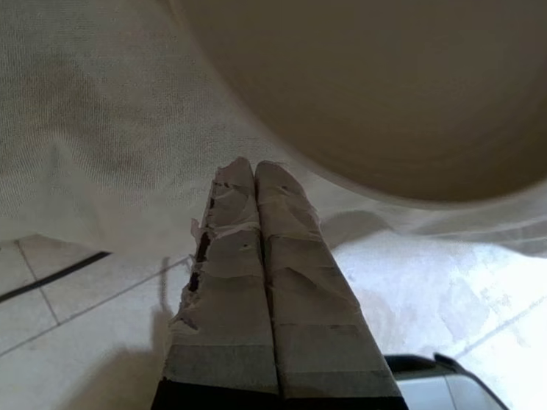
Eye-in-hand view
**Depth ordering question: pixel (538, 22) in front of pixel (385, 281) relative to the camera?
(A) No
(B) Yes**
B

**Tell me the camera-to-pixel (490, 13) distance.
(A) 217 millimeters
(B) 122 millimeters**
A

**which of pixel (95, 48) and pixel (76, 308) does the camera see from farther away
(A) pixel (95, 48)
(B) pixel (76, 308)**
B

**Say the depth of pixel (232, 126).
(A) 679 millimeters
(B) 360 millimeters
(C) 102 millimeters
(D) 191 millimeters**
D

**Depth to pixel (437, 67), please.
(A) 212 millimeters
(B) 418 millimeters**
A

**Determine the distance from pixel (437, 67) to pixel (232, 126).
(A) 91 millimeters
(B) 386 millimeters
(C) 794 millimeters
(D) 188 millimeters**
A

